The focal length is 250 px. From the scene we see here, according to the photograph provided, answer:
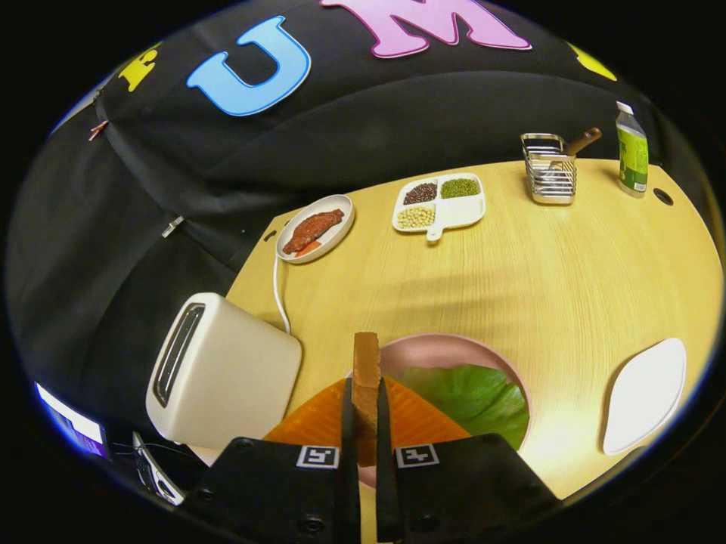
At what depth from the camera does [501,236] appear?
0.307 m

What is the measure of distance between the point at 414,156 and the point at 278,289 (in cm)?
45.4

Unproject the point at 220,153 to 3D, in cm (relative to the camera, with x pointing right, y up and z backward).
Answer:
(-43.4, 42.1, -58.0)

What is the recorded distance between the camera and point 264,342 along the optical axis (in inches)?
10.36

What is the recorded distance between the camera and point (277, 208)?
772 mm

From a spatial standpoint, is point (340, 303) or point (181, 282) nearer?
point (340, 303)

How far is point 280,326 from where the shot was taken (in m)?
0.390

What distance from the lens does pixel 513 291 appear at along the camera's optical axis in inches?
9.69

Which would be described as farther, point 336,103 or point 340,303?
point 336,103

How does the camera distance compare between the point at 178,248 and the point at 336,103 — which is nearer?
the point at 336,103

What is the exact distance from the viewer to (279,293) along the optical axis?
455 mm

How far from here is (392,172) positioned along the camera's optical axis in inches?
22.52

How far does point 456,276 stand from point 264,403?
0.299m

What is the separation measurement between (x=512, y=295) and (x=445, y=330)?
0.301 feet

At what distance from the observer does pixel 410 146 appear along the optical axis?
0.493 meters

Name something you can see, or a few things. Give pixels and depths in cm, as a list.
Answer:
- bread slice (366, 370): 12.6 cm
- greens (475, 393): 17.2 cm
- pink plate (437, 351): 22.9 cm

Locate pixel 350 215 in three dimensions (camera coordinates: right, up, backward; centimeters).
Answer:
(-2.5, 12.8, -47.7)

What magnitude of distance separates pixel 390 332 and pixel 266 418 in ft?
0.662
